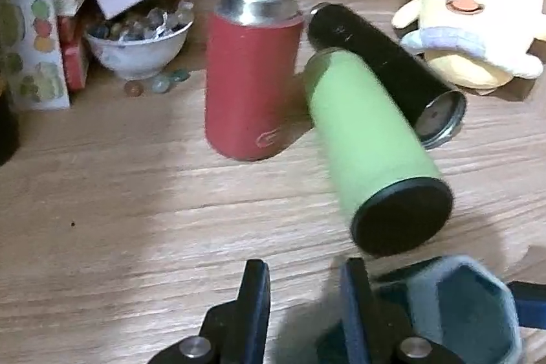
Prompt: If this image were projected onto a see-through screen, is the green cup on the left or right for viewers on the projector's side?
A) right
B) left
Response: A

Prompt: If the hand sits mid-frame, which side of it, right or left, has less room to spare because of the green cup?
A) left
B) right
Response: B

